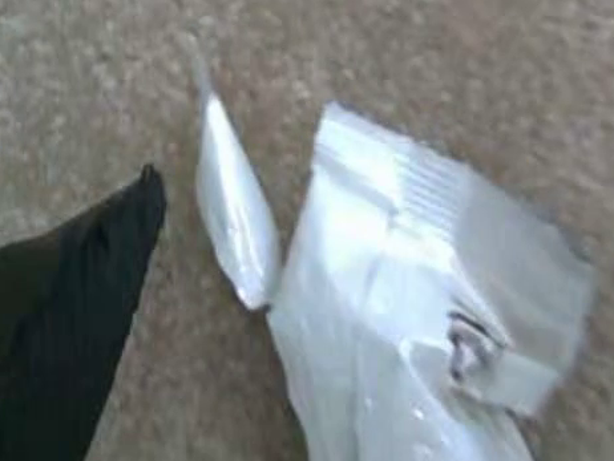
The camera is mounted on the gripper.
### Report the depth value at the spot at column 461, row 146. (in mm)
Estimated at 128 mm.

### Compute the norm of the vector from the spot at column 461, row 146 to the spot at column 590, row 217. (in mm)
It's about 28 mm.

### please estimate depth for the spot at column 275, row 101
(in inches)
Roughly 5.2 in.

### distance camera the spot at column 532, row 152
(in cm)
It's roughly 12.7 cm from the lens.

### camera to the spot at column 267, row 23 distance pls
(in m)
0.136 m, roughly.

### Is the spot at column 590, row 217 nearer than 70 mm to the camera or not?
No.

